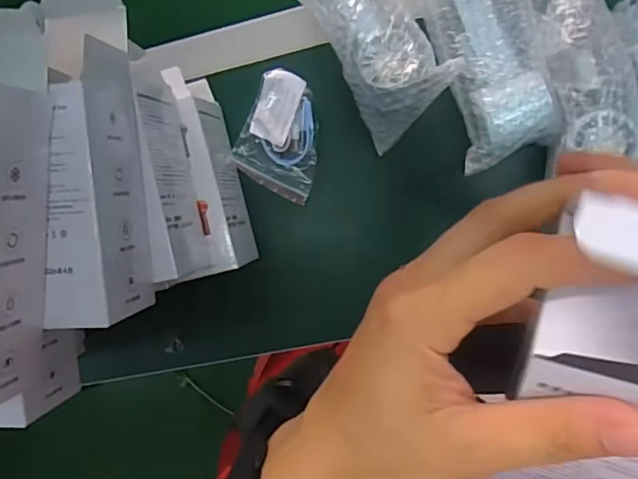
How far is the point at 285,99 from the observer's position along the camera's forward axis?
514 mm

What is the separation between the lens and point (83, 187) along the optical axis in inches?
13.76

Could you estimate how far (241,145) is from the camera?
535 millimetres

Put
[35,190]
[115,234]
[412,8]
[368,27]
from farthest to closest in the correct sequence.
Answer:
1. [412,8]
2. [368,27]
3. [115,234]
4. [35,190]

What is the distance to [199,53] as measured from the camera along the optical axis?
1.653 ft

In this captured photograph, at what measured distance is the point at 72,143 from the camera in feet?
1.13

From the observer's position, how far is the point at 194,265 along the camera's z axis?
1.582 ft

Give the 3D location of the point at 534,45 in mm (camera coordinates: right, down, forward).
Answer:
(176, -159, 434)

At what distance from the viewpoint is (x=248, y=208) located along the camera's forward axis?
1.816ft

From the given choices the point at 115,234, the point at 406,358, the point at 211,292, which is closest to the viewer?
the point at 406,358

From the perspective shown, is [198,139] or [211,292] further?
[211,292]

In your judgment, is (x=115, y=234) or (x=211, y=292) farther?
(x=211, y=292)

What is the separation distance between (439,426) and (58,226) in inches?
11.27

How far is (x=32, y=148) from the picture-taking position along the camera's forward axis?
1.073ft

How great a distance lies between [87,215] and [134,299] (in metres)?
0.08

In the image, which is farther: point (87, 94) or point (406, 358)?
point (87, 94)

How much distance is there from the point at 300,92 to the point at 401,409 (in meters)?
0.39

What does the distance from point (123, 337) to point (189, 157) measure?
35.5cm

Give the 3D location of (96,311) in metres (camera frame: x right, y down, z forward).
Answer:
(-0.150, 0.048, 0.356)

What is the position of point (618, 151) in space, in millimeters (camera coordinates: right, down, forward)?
(241, -71, 425)

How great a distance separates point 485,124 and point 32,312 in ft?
1.23

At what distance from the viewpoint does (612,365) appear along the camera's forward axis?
15.4 cm

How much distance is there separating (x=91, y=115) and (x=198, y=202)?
0.15 meters
